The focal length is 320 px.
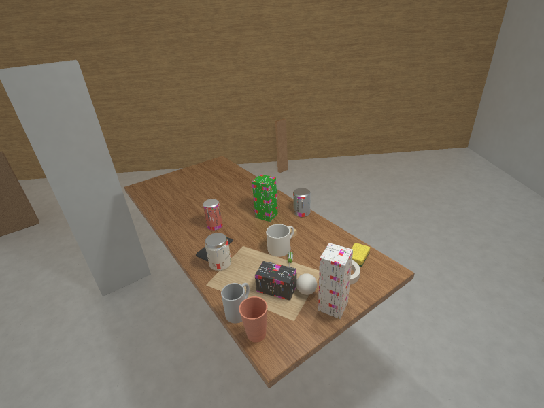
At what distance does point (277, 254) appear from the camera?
1206mm

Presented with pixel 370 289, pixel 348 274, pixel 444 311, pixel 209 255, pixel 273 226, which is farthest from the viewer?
pixel 444 311

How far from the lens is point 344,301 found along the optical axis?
955 mm

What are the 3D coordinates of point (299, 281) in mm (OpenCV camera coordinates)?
(87, 243, 1023)

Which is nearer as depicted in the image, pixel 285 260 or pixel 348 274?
pixel 348 274

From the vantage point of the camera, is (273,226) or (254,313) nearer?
(254,313)

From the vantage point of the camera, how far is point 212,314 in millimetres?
1964

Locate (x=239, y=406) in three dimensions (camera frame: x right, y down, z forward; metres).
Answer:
(-0.149, 0.939, 1.503)

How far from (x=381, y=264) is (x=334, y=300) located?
1.006ft

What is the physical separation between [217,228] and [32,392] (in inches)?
50.98

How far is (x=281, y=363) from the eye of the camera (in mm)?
853

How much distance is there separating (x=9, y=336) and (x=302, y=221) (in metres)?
1.890

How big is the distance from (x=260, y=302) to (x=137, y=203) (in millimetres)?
982

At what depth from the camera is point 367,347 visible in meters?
1.724

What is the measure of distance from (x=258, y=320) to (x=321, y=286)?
0.677ft

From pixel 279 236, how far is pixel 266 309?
1.418ft

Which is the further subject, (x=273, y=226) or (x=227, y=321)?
(x=273, y=226)

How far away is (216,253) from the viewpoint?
1118 millimetres

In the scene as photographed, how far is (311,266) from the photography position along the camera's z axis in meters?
1.156

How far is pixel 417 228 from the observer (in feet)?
8.416

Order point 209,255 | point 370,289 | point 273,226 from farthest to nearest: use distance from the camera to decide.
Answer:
point 273,226
point 209,255
point 370,289

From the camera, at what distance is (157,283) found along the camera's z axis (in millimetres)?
2215

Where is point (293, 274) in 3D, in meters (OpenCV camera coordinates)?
(0.067, 0.221, 1.021)
